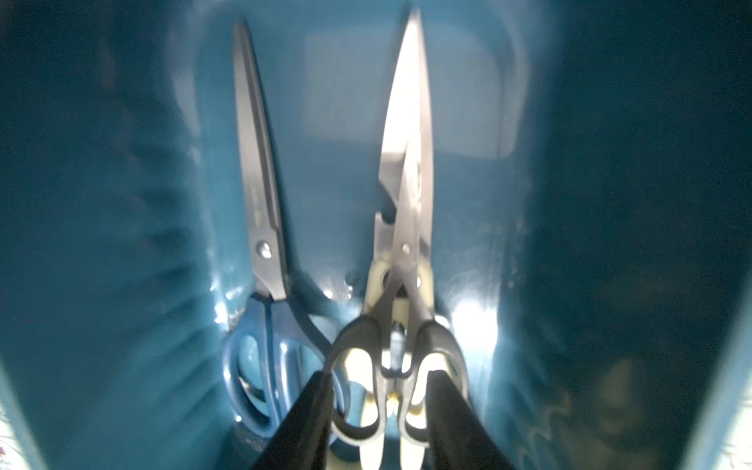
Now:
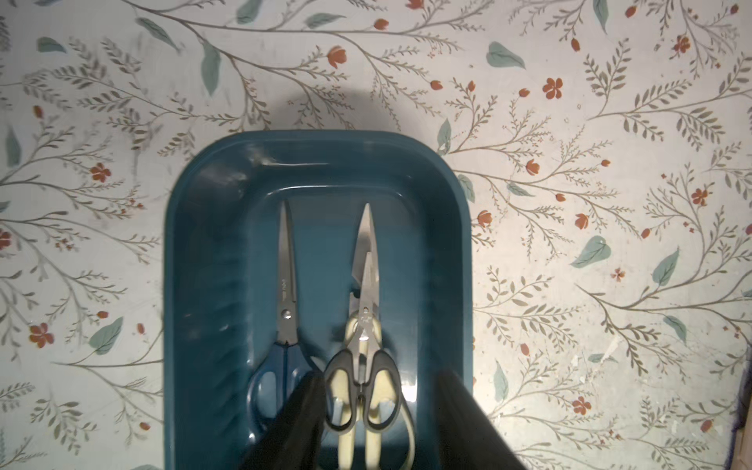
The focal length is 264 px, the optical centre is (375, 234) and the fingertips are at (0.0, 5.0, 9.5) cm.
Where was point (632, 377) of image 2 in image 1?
out of view
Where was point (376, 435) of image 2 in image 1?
[418, 446]
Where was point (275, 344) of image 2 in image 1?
[252, 296]
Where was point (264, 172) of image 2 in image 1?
out of view
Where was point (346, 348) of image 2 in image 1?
[369, 314]
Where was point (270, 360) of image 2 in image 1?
[247, 321]
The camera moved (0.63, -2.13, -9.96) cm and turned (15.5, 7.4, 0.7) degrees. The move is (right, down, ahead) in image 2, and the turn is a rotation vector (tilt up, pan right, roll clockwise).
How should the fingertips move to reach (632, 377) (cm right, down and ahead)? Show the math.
In image 1: out of view, so can't triangulate
Depth ≈ 20.9 cm
Right of the camera ≈ 20.5 cm
Down from the camera ≈ 10.7 cm
Offset = (right, down, depth) − fingertips = (20.5, 10.7, 20.9) − (0.0, 5.0, 9.5) = (20.5, 5.7, 11.4) cm
Between the fingers? no
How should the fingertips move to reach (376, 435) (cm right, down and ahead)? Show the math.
In image 1: (418, 446)
Lens distortion: small
Without the rotation = (418, 446) rotated by (-15.5, -7.4, -0.7) degrees = (396, 595)
Shift in y = 595 − 435 = 160 px
Pixels from centre = 595 − 234 = 361 px
Depth = (focal length × move down − pixels from centre × move ahead) ÷ shift = (264 × (-2.13) − 361 × (-9.96)) ÷ 160 = (-562.32 − (-3595.56)) ÷ 160 = 3033.24 ÷ 160 = 19.0 cm
Right of the camera ≈ 0.1 cm
Down from the camera ≈ 13.6 cm
Offset = (right, down, depth) − fingertips = (0.1, 13.6, 19.0) − (0.0, 5.0, 9.5) = (0.1, 8.6, 9.5) cm
Between the fingers? no
